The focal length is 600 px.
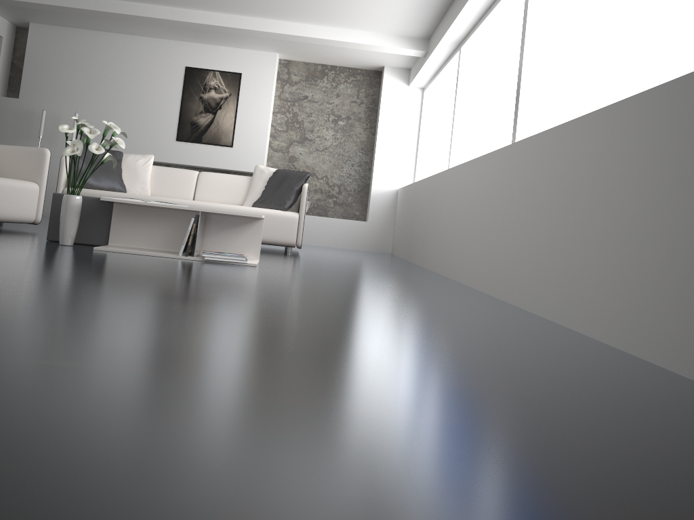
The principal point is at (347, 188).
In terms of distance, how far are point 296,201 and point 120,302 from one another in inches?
152

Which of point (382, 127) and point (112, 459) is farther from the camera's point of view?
point (382, 127)

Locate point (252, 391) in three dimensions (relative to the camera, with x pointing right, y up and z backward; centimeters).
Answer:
(-17, -36, -106)

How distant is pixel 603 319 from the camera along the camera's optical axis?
211 cm

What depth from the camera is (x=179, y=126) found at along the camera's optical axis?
7.85 metres

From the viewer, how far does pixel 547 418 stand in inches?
43.0

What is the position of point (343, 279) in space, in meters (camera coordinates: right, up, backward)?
(-0.02, -0.52, -3.44)

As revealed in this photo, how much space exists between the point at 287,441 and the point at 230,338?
673 mm

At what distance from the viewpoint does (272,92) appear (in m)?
7.95

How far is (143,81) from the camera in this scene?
787 centimetres

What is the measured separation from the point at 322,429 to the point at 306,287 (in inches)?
75.5

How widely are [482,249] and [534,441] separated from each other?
280 centimetres

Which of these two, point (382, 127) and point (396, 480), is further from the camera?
point (382, 127)

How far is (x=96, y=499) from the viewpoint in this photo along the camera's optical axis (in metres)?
0.62

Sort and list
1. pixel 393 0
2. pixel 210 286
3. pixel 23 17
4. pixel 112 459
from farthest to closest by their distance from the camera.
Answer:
pixel 23 17 > pixel 393 0 > pixel 210 286 > pixel 112 459

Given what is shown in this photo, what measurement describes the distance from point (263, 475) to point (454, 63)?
619 centimetres

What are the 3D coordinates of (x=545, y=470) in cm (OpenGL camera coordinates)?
(28, -39, -83)

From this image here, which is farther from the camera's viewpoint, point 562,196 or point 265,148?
point 265,148

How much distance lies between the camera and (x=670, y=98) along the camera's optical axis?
1852mm

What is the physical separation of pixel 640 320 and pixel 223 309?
4.33 feet

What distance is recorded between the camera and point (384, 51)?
689 cm

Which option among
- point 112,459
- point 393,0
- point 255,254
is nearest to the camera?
point 112,459

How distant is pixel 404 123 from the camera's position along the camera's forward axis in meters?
8.02
